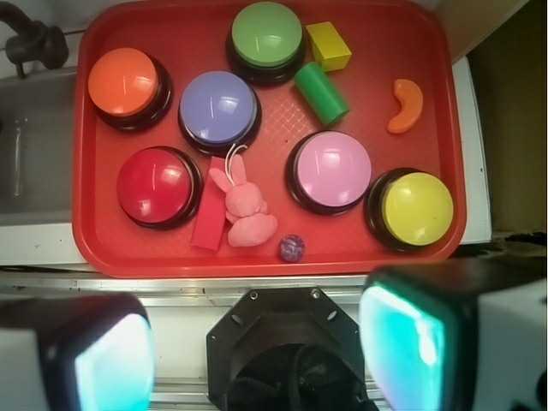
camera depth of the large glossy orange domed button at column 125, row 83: 27.6cm
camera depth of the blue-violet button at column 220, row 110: 27.4cm
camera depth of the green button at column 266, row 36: 27.7cm
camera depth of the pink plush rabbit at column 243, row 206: 27.0cm
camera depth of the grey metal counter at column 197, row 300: 29.2cm
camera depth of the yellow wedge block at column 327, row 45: 29.5cm
